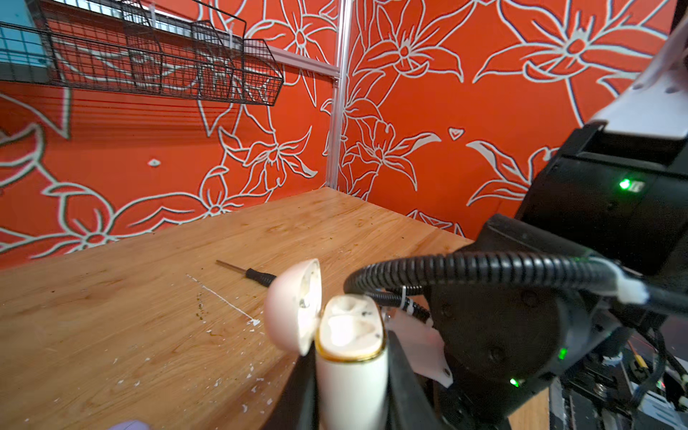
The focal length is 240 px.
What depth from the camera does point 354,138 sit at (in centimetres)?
91.8

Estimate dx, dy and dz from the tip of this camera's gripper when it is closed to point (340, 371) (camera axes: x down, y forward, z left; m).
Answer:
(-0.010, -0.031, 0.002)

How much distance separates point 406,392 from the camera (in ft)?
0.23

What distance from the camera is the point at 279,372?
28.4 cm

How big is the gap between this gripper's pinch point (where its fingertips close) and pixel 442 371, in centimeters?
13.3

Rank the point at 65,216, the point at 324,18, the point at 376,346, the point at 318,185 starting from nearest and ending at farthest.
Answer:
the point at 376,346 → the point at 65,216 → the point at 324,18 → the point at 318,185

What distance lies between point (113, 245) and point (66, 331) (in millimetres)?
209

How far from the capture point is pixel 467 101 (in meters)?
0.67

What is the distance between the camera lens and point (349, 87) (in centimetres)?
88.3

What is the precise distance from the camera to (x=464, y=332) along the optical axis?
0.12m

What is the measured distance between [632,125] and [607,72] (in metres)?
0.56

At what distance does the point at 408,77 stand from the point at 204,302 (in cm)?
75.6

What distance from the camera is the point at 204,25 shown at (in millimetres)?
518

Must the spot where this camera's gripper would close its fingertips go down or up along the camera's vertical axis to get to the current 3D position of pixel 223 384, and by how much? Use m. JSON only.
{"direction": "down", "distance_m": 0.133}

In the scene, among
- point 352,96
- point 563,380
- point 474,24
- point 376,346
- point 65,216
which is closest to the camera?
point 376,346

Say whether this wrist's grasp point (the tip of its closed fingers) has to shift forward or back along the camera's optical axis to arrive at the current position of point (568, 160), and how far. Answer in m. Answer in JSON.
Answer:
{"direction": "forward", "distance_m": 0.051}

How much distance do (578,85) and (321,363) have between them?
0.76 metres

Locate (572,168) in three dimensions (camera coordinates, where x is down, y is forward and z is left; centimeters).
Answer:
(-2.0, 13.9, -12.9)

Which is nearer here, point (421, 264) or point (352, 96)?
point (421, 264)

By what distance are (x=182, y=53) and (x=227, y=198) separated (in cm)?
33.0

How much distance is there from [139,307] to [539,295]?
46.4 cm

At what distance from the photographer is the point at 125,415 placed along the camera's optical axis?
23.3 centimetres

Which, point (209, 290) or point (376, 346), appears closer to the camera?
point (376, 346)

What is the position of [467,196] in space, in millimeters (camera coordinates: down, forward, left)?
(-29, 721, -351)

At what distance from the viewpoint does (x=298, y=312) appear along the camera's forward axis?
0.217ft

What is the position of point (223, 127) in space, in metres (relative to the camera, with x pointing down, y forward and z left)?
(-0.192, 0.621, 0.326)

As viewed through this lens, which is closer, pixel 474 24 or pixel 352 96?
pixel 474 24
